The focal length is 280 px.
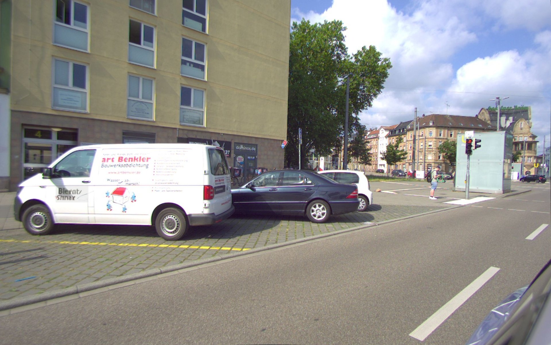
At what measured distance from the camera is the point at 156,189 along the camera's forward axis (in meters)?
5.49

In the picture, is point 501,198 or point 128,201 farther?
point 501,198

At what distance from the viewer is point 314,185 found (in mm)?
7737

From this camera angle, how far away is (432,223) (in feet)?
26.3

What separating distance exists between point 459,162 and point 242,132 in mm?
16080

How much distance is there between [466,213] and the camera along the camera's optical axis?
10126 millimetres

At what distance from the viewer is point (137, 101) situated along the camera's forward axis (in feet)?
48.8

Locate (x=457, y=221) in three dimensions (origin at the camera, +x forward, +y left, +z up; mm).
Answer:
(8416, -5480, -1481)

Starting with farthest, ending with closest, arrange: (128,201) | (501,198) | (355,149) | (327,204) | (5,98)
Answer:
(355,149) > (501,198) > (5,98) > (327,204) > (128,201)

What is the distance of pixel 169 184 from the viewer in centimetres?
549

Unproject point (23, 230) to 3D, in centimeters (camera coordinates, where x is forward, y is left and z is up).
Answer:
(584, 510, -120)

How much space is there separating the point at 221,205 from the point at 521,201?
618 inches

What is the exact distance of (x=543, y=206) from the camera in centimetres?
1237

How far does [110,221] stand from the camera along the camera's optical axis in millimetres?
5540

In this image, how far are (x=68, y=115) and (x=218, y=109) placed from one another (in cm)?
778

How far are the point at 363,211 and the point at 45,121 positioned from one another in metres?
13.8

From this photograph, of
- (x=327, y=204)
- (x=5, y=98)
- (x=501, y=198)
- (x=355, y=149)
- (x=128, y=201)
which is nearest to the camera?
(x=128, y=201)

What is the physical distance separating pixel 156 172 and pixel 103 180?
3.39 ft

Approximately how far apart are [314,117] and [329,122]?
9.78 feet

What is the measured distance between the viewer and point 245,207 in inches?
314

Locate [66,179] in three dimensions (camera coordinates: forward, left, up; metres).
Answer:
(5.63, 4.05, -0.19)

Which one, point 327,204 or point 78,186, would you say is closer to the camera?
point 78,186

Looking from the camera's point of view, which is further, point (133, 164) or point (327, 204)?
point (327, 204)
